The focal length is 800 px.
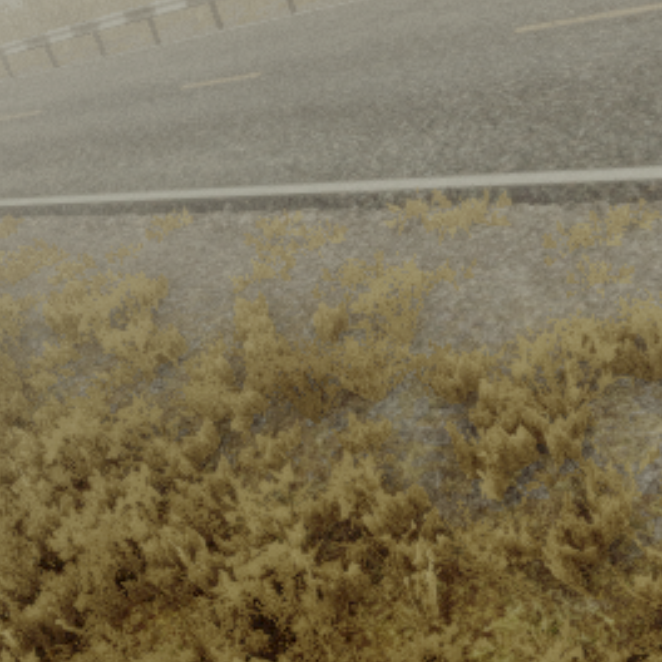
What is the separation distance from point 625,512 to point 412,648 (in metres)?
1.39

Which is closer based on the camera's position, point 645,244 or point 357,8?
point 645,244

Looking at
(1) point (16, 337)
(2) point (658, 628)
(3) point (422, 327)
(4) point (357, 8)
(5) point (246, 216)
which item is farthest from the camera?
(4) point (357, 8)

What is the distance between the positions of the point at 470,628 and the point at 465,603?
16cm

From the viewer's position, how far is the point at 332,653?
4.13 metres

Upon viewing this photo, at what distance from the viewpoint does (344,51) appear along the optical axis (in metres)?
12.6

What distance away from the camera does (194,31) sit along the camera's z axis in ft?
63.8

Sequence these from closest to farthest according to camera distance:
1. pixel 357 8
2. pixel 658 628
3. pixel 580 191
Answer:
pixel 658 628, pixel 580 191, pixel 357 8

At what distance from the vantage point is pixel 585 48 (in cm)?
961

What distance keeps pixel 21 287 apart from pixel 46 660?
591cm

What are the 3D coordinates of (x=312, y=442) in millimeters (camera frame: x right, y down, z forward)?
(-164, 815, 5744)

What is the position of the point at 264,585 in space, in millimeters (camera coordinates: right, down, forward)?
(-372, 1379, 4211)

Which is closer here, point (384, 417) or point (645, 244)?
point (384, 417)

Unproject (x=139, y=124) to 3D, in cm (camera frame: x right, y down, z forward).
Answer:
(-320, -334, 1313)

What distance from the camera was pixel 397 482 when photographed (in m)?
5.23

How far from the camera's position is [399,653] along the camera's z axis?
3989 millimetres

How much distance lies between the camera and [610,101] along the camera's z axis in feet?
27.5

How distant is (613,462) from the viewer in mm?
4852

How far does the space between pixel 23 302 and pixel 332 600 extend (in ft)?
20.6

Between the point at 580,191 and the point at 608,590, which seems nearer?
the point at 608,590

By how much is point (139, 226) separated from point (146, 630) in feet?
20.6

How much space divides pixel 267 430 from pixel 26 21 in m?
21.9

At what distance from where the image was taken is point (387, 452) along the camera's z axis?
17.8ft
